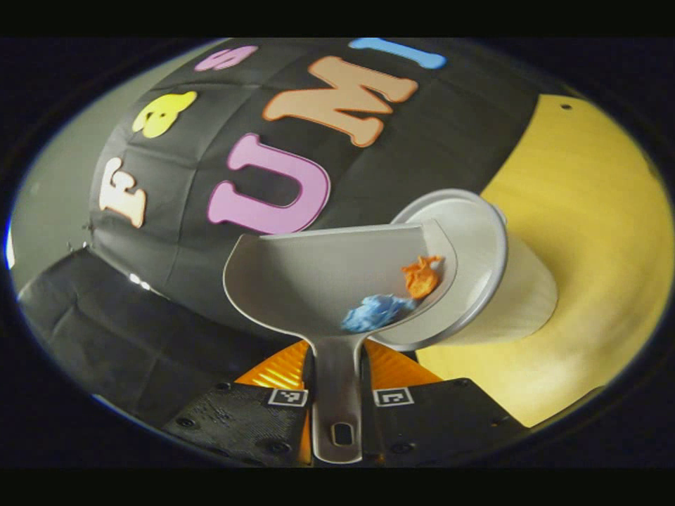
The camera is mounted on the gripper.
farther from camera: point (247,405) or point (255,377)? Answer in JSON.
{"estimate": "point (255,377)"}

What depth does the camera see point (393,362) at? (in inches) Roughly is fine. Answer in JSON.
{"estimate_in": 4}

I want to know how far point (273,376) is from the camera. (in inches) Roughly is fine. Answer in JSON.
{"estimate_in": 3}

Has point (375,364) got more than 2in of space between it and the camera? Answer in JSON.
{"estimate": true}

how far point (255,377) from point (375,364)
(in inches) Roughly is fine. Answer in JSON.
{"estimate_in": 2}

